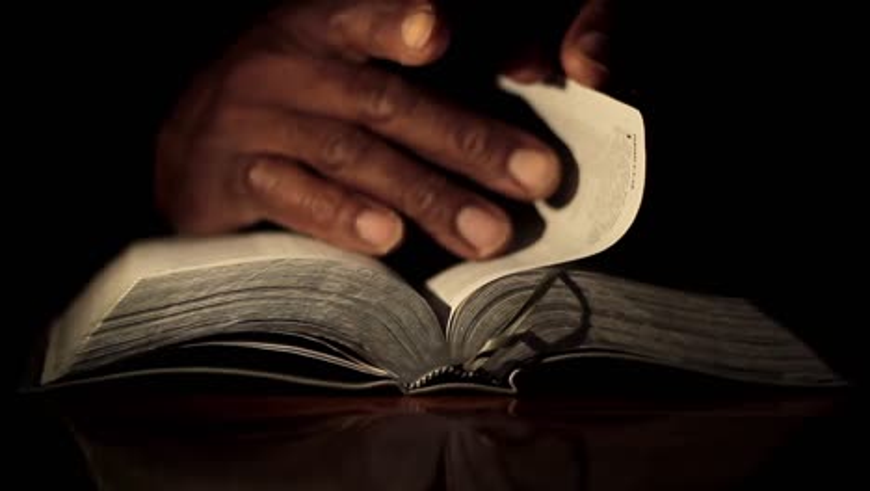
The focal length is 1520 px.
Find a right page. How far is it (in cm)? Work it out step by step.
Location: (588, 199)
Opposite edges: (454, 309), (627, 105)
Apparent span = sqrt((627 - 454)^2 + (309 - 105)^2) = 267 px
True span ≈ 9.7 cm
Depth = focal length * true span / apparent span = 1520 * 9.7 / 267 = 55.2 cm
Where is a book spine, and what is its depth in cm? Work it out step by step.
Location: (452, 378)
Opposite edges: (406, 385), (497, 380)
Apparent span = sqrt((497 - 406)^2 + (385 - 380)^2) = 91 px
True span ≈ 3.0 cm
Depth = focal length * true span / apparent span = 1520 * 3.0 / 91 = 50.1 cm
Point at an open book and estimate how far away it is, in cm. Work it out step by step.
Location: (432, 318)
Opposite edges: (52, 330), (800, 341)
Apparent span = sqrt((800 - 52)^2 + (341 - 330)^2) = 748 px
True span ≈ 25.1 cm
Depth = focal length * true span / apparent span = 1520 * 25.1 / 748 = 51.0 cm
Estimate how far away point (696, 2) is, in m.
0.727
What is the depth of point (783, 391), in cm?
51.2
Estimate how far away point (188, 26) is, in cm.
70.5
